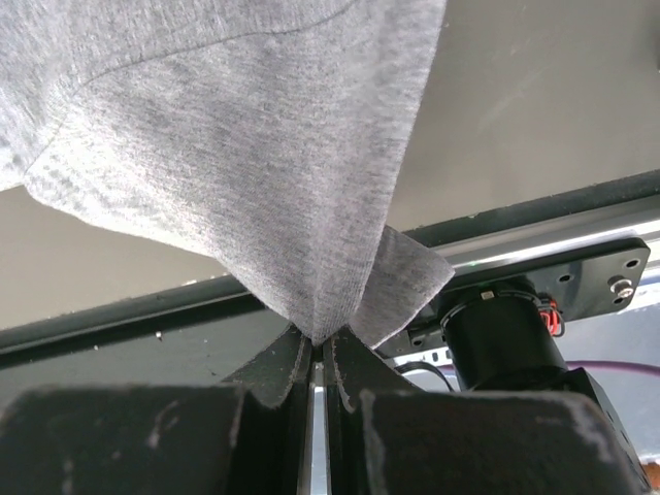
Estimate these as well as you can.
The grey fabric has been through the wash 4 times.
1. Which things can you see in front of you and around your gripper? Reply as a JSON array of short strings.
["grey fabric", "black gripper fingers", "flat grey-beige surface", "metal rail", "black cylindrical device", "black mounting plate", "screw", "cables"]
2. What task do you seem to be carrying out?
Handling a piece of fabric, perhaps folding it
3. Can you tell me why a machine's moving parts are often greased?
Grease reduces friction and wear between parts that rub against each other.
4. Give me the depth of the cloth located at 259,155. Use cm.
16.9 cm
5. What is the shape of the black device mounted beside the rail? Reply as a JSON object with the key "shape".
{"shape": "cylindrical"}
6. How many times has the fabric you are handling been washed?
It has been washed 4 times.
